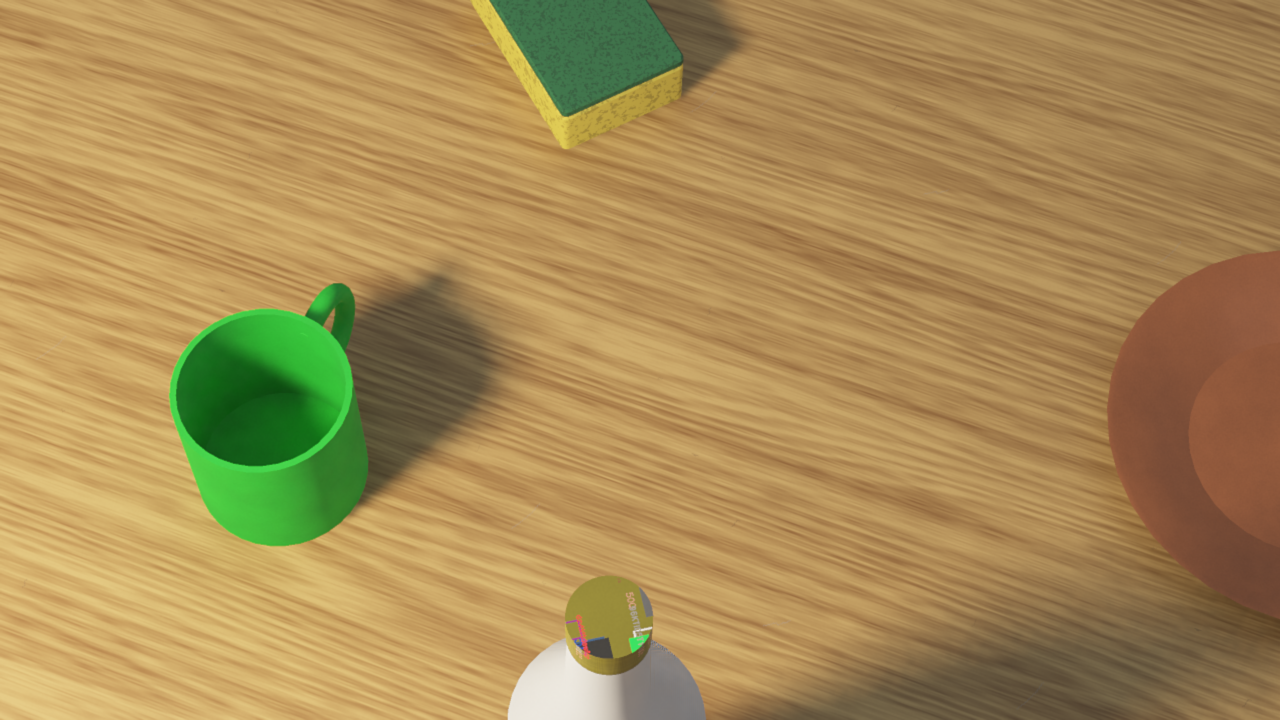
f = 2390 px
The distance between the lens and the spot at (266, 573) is 45 inches.
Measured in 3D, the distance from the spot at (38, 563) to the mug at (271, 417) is 5 inches.
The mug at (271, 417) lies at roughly 46 inches from the camera.
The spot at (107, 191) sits 48 inches from the camera.
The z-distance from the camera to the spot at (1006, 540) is 45 inches.
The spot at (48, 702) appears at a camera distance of 43 inches.
